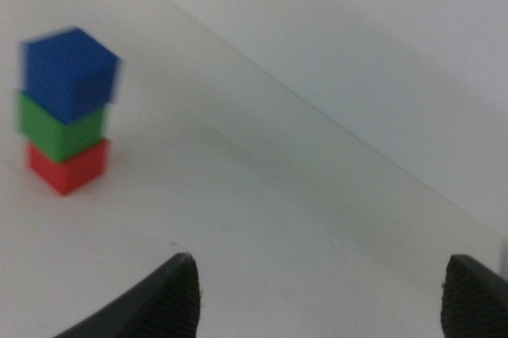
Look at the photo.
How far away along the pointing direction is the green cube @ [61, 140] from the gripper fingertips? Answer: The green cube @ [61, 140] is 9.8 inches ahead.
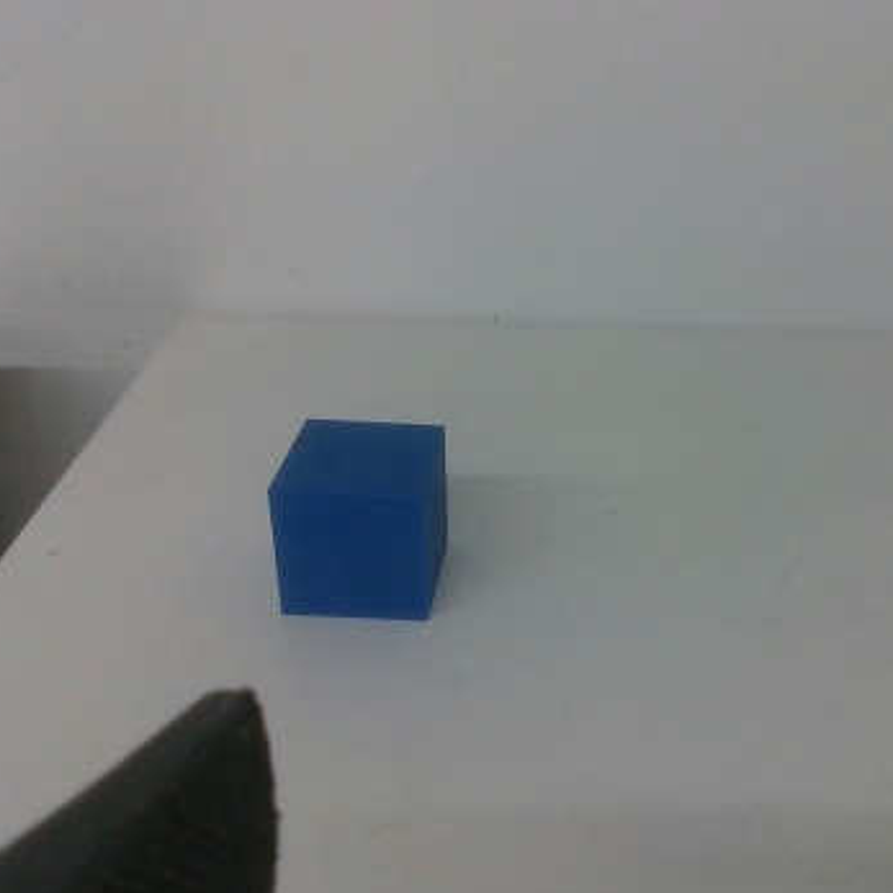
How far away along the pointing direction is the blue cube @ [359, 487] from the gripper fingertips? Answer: The blue cube @ [359, 487] is 10.1 inches ahead.
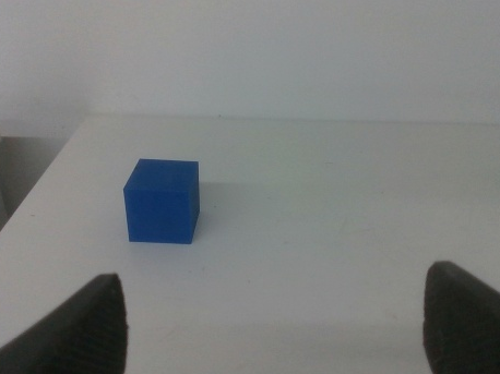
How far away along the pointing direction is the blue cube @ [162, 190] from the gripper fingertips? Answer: The blue cube @ [162, 190] is 10.0 inches ahead.
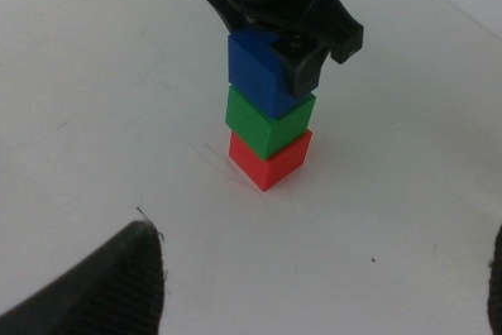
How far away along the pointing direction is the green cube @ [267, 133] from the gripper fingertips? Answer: The green cube @ [267, 133] is 12.2 inches ahead.
